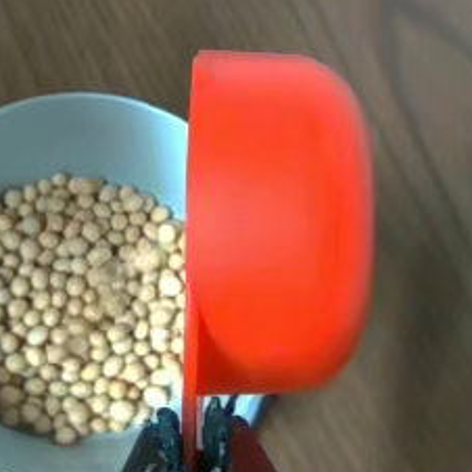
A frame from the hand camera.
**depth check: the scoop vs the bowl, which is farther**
bowl

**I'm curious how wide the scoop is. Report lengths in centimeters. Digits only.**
2.5

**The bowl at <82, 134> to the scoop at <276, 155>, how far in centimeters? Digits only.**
14.5

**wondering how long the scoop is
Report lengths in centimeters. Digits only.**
5.0

